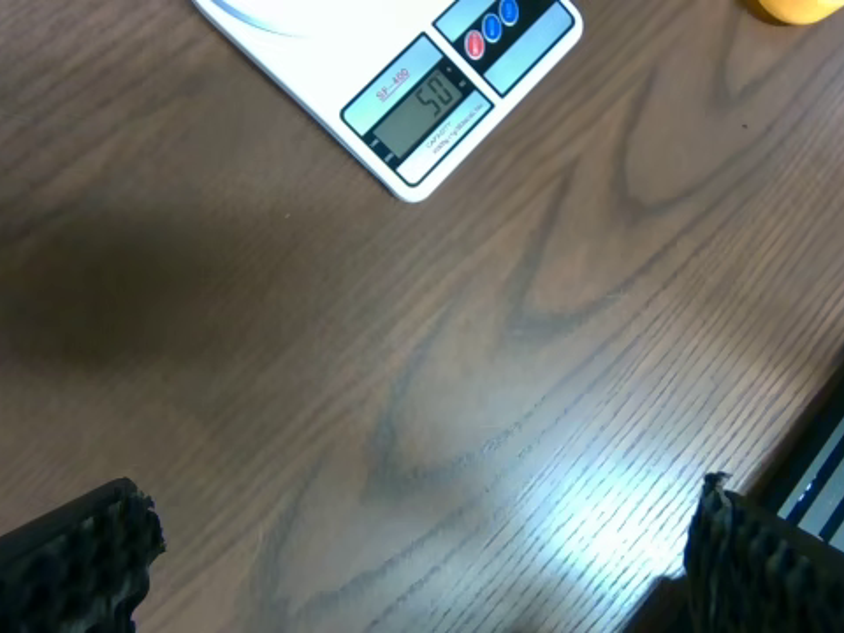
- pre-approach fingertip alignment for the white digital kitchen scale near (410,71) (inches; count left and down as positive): (+0.4, -2.2)
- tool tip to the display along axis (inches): 10.0
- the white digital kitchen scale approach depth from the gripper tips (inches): 10.3
